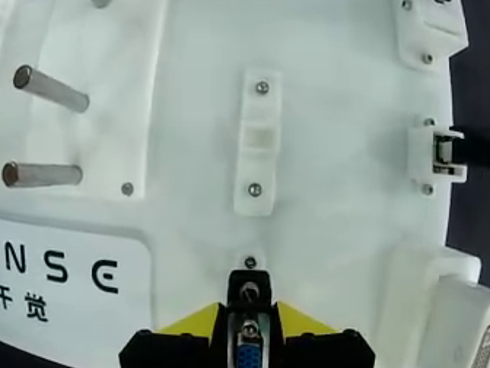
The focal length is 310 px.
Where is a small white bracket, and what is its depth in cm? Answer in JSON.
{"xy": [260, 113], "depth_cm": 12.0}
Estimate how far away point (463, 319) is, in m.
0.083
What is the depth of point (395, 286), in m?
0.122
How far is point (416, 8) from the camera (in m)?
0.105
